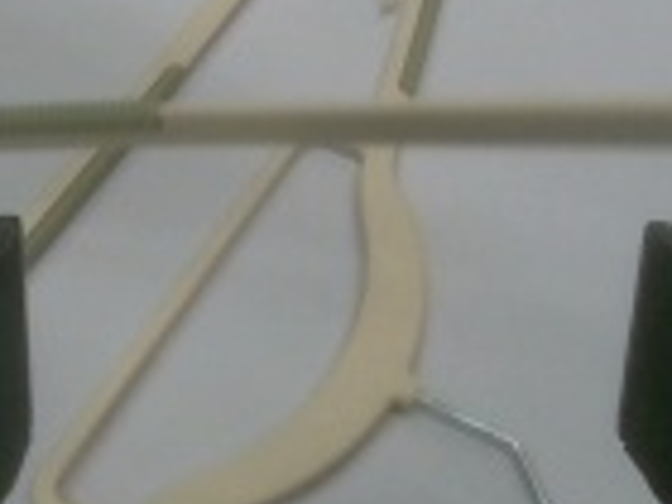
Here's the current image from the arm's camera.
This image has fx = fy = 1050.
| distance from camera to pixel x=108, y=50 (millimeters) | 361 |
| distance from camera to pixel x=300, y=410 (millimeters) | 281 |
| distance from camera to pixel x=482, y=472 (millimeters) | 273 |
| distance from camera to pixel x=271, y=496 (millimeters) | 264 |
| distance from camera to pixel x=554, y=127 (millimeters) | 337 |
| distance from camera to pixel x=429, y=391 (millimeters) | 286 |
